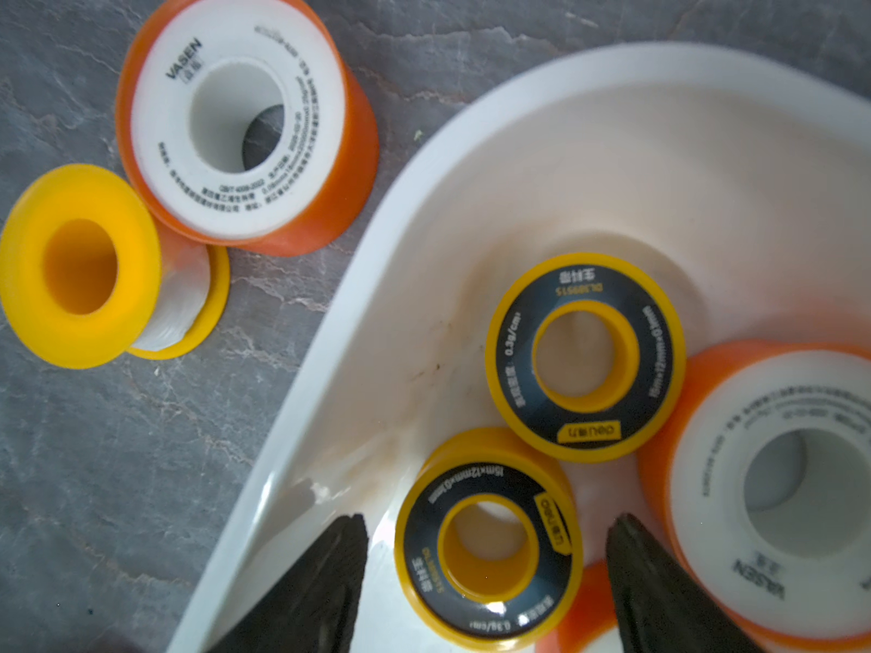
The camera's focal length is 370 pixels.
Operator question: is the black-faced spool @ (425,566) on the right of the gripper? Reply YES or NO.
NO
